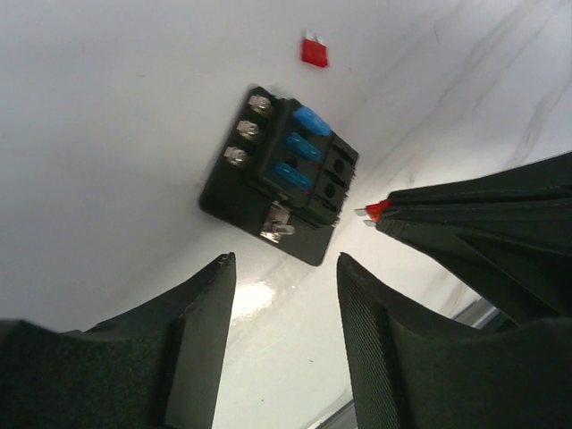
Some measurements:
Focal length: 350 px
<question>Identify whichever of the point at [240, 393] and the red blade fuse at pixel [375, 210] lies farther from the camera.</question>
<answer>Probably the point at [240, 393].</answer>
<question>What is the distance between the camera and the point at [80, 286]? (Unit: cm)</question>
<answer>14 centimeters or so.</answer>
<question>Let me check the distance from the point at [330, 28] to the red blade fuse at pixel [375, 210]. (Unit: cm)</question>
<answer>12 centimeters or so.</answer>
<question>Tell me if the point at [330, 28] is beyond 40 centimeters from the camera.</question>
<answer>No</answer>
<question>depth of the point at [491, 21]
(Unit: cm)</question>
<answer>It's roughly 34 centimeters from the lens.</answer>
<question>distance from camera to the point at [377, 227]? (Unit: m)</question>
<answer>Roughly 0.16 meters from the viewpoint.</answer>
